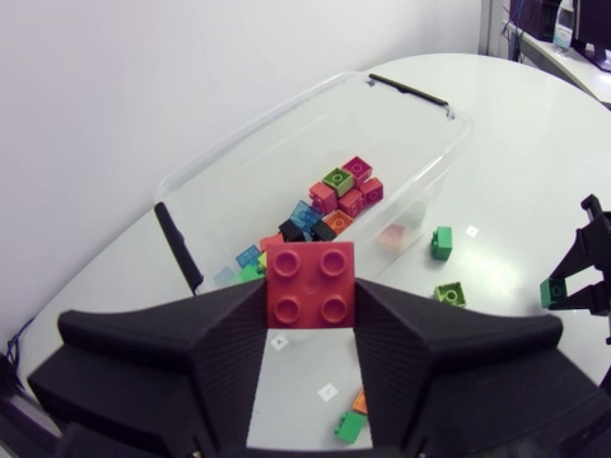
distance from camera to the point at (500,122)? A rough figure will do. Write numbers in words.
Answer:
Forty-seven centimetres.
Tell me the distance from the camera to the point at (322,327). A rough figure will do. Write numbers in words.
Answer:
Ten centimetres.
Between the point at (365,342) and the point at (540,274), what's the distance? A rough figure will do. Write numbers in words.
Answer:
Thirty-six centimetres.
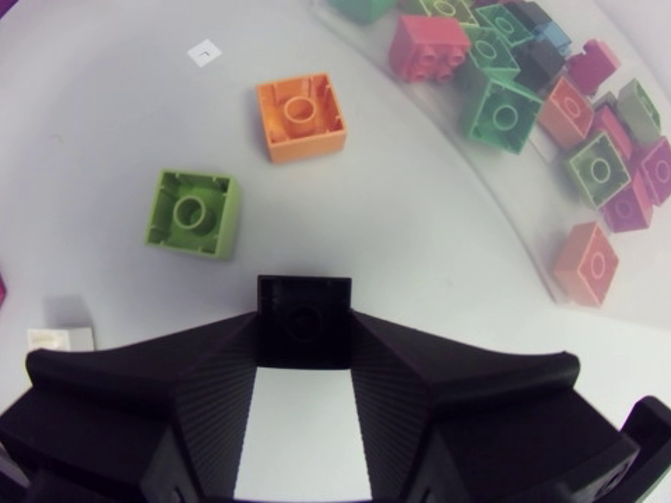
distance from camera to the point at (475,201)? A rough figure will do. Write numbers in words.
Answer:
Fourteen centimetres.
Tell me the distance from the camera to the point at (529,271). A rough figure will do. Write numbers in words.
Answer:
Fourteen centimetres.
Between the point at (530,305) and the point at (475,201), what's the distance? A rough figure will do. Write numbers in words.
Answer:
Six centimetres.
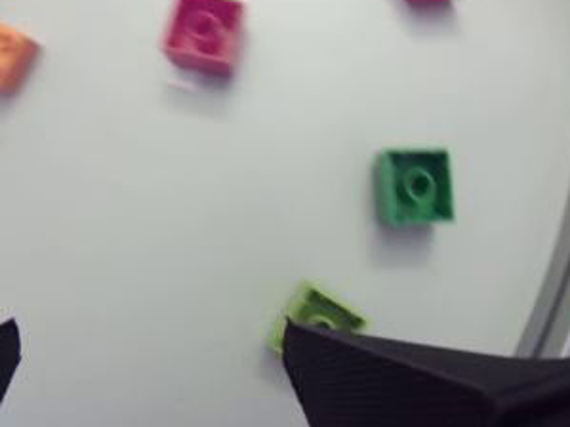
distance from camera to the point at (487,122)? A rough figure will do. Write numbers in words.
Answer:
Twenty-one centimetres.
Tell me the distance from the camera to the point at (380,71). A rough figure will do. Write numbers in words.
Answer:
Twenty centimetres.
Between the point at (498,313) and the point at (216,86), what's the distance? A rough figure will do. Write numbers in words.
Answer:
Nineteen centimetres.
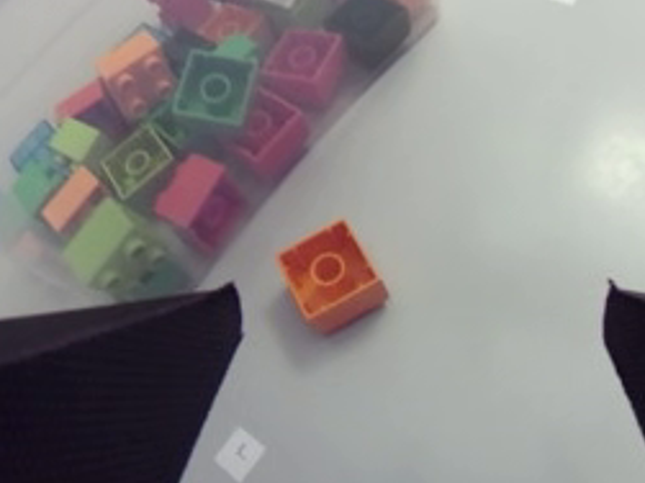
distance from camera to the point at (271,337)? A rough figure will do. Write numbers in words.
Answer:
Twenty-four centimetres.
Tell me the distance from the camera to the point at (312,481). A rough figure will do. Write numbers in words.
Answer:
Twenty-one centimetres.
Between the point at (404,299) and the point at (466,458), what's the distance? A rough figure will do. Write numbers in words.
Answer:
Seven centimetres.
